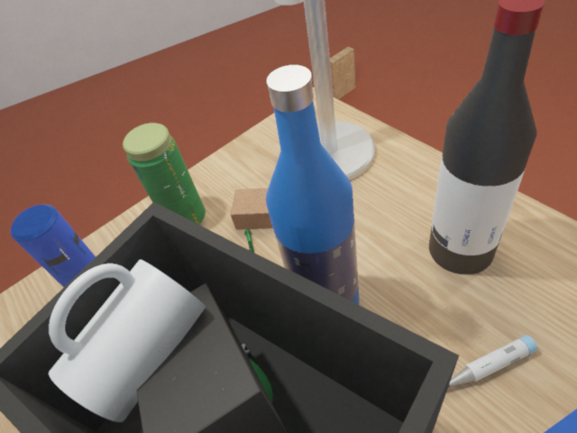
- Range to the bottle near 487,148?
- about 14.9 inches
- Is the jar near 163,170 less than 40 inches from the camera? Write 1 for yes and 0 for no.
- 1
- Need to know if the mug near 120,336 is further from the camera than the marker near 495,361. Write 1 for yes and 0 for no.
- 0
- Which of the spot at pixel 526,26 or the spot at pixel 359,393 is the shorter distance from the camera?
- the spot at pixel 526,26
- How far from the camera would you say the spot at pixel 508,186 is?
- about 16.2 inches
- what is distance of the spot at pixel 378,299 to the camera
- about 20.4 inches
